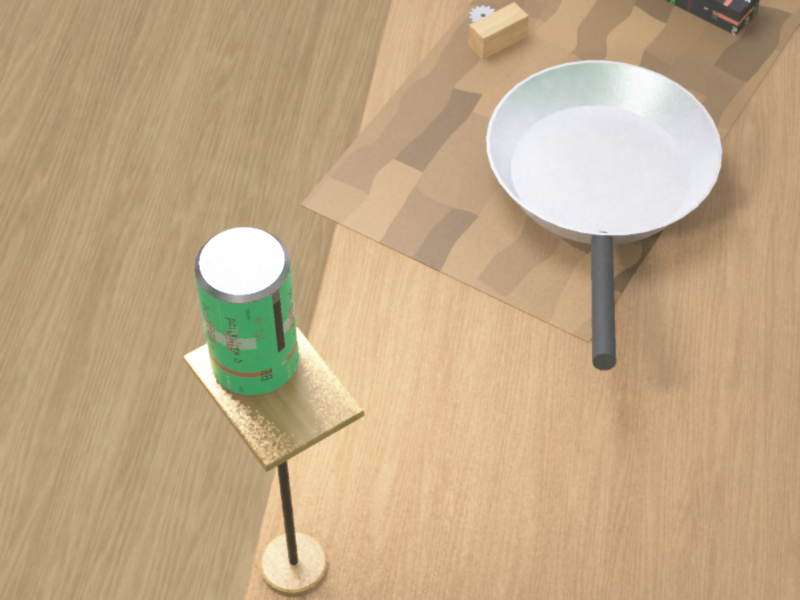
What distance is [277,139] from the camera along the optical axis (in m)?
2.972

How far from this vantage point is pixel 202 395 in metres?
2.639

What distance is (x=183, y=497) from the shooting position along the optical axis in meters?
2.527

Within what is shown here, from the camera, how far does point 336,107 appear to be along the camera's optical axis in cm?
302.0

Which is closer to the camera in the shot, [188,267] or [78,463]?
[78,463]

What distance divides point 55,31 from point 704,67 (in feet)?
5.559

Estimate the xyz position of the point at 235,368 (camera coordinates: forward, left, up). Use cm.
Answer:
(116.7, 11.8, -4.9)

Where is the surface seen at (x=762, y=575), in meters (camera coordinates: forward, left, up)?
(1.428, -0.317, -0.241)

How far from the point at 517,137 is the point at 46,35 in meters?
1.657

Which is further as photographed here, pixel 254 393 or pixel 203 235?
pixel 203 235

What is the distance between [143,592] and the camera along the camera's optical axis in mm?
2430

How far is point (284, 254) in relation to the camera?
44.17 inches

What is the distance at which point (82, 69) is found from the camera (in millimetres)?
3080

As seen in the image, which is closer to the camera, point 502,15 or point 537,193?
point 537,193

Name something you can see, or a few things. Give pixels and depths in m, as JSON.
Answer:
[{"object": "block", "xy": [498, 30], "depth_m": 1.785}]

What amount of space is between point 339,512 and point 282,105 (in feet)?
5.443

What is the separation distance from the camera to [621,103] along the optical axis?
1752 millimetres

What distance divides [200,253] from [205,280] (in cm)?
2.5
